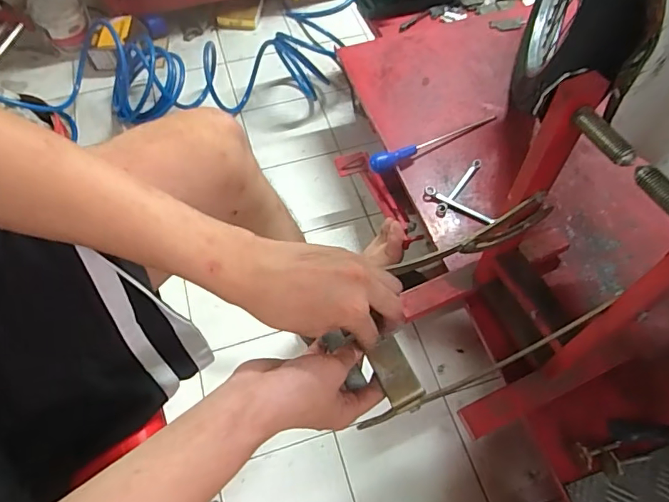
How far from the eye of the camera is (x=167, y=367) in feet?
1.477

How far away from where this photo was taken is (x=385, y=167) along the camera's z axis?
820mm

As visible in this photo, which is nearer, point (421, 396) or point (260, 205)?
point (421, 396)

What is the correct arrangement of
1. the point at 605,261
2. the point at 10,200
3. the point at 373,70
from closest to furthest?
the point at 10,200, the point at 605,261, the point at 373,70

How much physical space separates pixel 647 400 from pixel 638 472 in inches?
3.70

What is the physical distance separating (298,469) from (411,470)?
17.9 cm

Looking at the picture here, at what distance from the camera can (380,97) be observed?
94.6 centimetres

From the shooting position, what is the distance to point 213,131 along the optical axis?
0.428m

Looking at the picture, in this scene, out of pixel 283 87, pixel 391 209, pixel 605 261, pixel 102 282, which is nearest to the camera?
pixel 102 282

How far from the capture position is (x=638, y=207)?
2.551 ft

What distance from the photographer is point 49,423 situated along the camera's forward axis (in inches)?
14.36

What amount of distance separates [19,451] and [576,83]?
52.6 centimetres

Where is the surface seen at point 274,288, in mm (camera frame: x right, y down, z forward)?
(-42, 27, 340)

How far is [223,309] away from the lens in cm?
96.0

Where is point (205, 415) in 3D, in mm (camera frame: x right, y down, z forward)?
(-87, 111, 323)

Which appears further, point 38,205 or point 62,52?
point 62,52

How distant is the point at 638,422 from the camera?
61.6 centimetres

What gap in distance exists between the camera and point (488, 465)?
0.760 meters

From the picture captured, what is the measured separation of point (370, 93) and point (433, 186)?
0.263 meters

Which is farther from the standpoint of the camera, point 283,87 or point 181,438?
point 283,87

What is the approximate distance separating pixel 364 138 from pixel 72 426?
2.831 feet

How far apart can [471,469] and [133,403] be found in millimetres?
566

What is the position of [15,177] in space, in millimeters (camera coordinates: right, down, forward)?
(-195, -45, 291)
